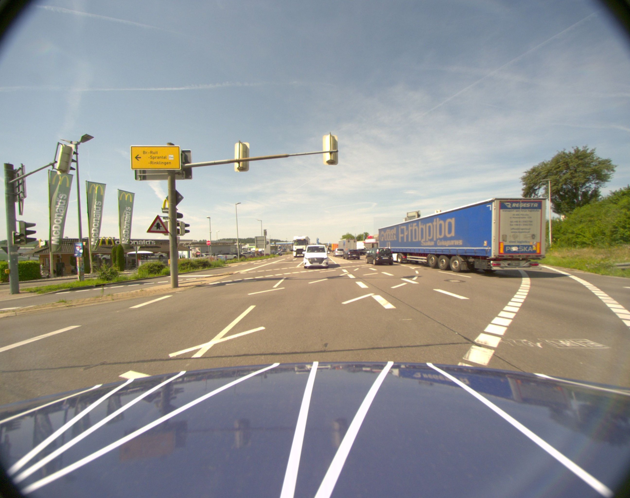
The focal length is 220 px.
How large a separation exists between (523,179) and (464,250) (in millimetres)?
43404

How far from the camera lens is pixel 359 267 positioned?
1916 centimetres

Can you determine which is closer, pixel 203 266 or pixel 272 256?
pixel 203 266

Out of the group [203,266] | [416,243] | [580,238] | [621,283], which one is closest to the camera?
[621,283]

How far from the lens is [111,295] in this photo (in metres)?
9.64

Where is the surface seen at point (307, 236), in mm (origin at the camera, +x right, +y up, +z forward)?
(-1617, 2790, 42829)

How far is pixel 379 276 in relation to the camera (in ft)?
42.5

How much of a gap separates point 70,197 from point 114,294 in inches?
648

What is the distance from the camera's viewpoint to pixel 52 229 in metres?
18.5

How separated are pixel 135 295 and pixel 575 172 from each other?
54.5m

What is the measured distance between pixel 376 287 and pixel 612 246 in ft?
85.6

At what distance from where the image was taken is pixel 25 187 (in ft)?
33.9

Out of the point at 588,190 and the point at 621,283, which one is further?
the point at 588,190

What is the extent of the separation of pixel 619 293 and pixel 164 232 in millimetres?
17304

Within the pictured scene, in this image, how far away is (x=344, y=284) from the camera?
32.9ft

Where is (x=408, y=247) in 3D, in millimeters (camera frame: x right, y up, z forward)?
(8337, 321, 20010)

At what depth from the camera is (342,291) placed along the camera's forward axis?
28.0 ft

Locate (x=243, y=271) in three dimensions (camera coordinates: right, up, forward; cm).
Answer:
(-570, -159, 1742)

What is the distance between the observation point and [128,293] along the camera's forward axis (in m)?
10.2

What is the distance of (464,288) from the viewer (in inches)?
356

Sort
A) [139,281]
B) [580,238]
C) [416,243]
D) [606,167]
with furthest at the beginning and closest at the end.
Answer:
[606,167], [580,238], [416,243], [139,281]

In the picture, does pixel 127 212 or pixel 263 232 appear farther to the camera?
pixel 263 232

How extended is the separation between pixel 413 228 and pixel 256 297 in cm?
1580
